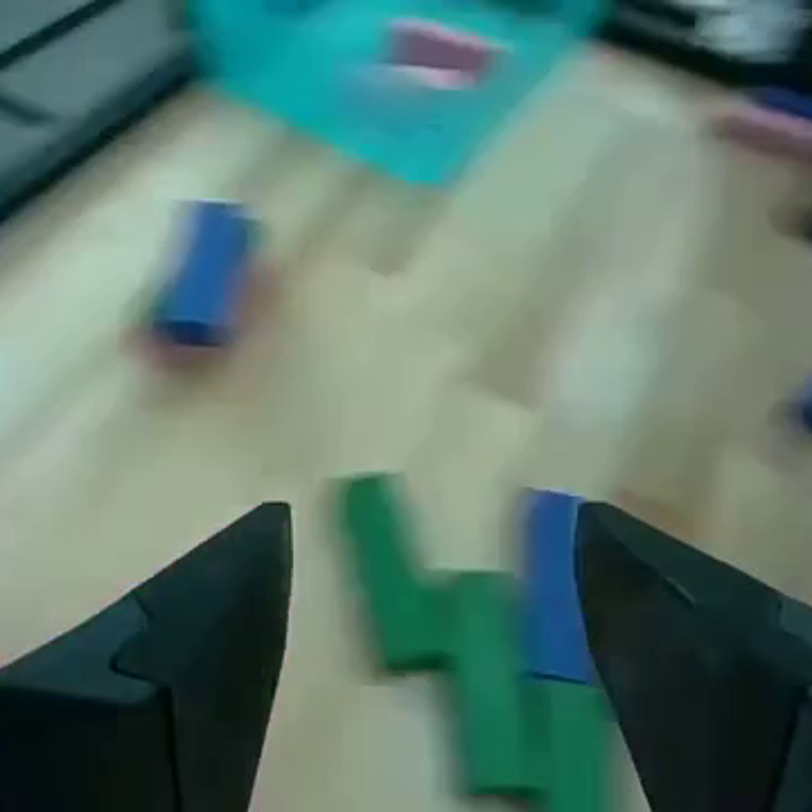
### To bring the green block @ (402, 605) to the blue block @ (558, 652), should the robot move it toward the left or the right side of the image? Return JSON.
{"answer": "right"}

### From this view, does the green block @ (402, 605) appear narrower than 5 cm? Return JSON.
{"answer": true}

